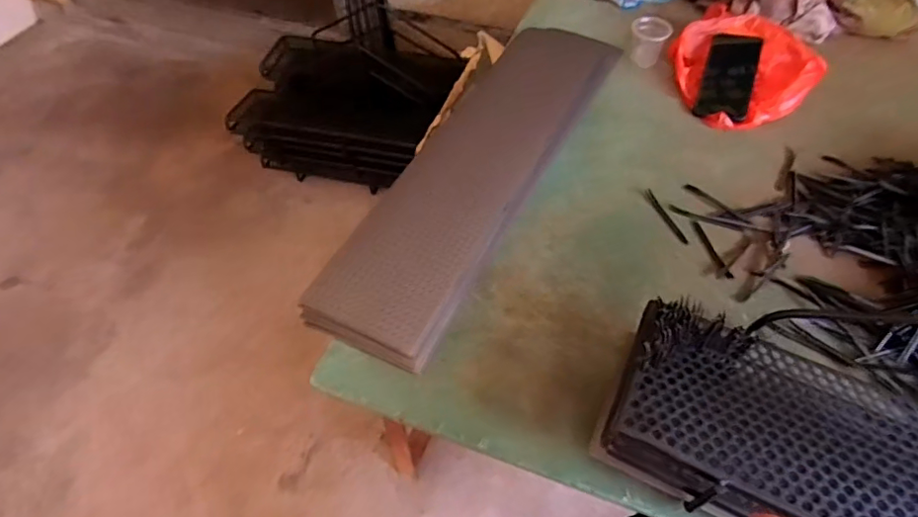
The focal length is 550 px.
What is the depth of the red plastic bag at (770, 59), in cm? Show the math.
Endpoints: (685, 26), (789, 114)
Physical span ~ 21.1 cm
Apparent span = sqrt((789 - 685)**2 + (114 - 26)**2) = 136 px
Depth = focal length * physical span / apparent span = 550 * 21.1 / 136 = 85.3 cm
